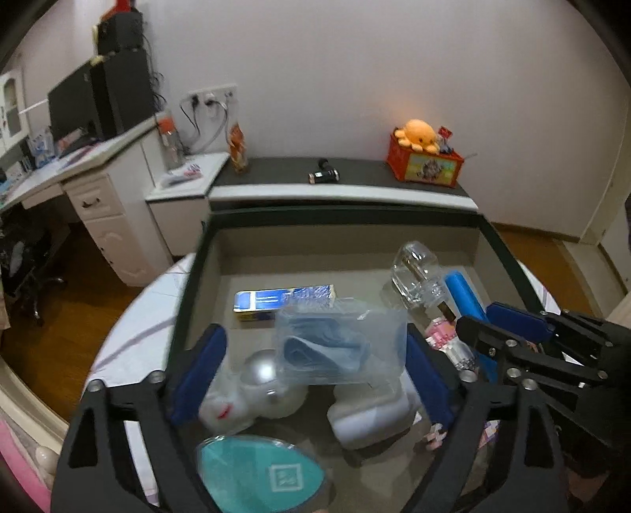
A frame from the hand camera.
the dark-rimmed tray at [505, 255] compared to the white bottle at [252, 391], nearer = white bottle
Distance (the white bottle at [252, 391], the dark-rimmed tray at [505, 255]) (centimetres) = 24.0
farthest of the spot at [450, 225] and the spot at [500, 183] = spot at [500, 183]
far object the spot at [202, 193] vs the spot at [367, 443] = spot at [202, 193]
